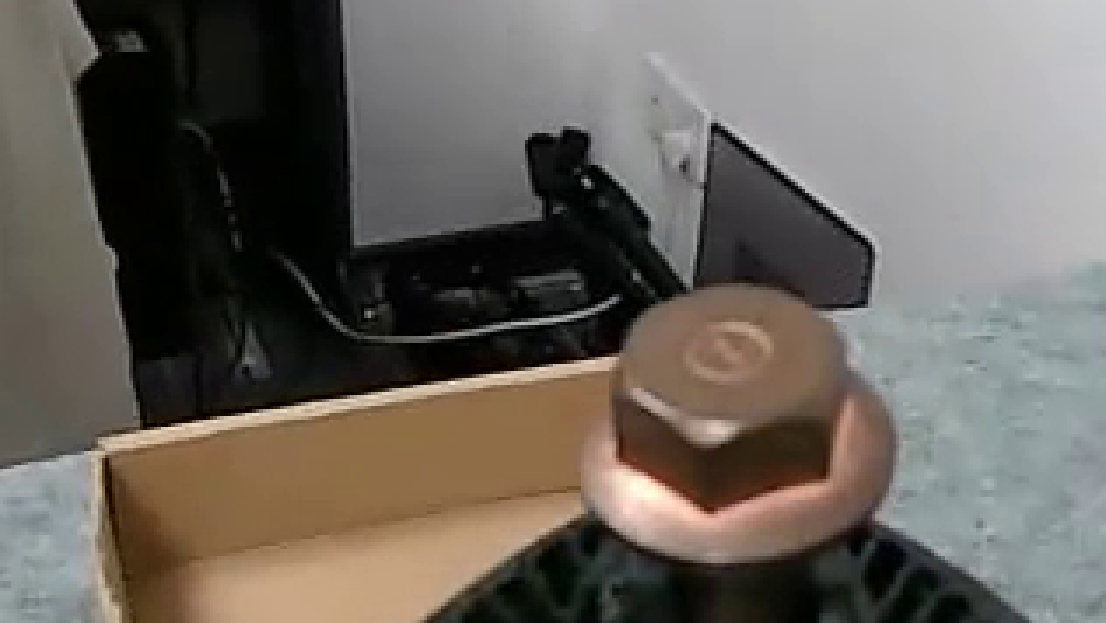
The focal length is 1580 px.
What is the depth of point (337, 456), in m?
0.439
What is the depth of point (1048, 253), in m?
1.103
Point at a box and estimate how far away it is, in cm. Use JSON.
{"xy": [278, 540], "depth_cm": 44.6}
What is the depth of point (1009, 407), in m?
0.536
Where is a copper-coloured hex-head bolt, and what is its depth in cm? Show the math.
Location: (743, 449)
Edge pixels: (617, 384), (888, 488)
Size in the image = √((888 − 617)² + (488 − 384)²) = 290 px
Physical size ≈ 2.2 cm
Depth = focal length × physical size / size in the image = 1580 × 2.2 / 290 = 12.0 cm
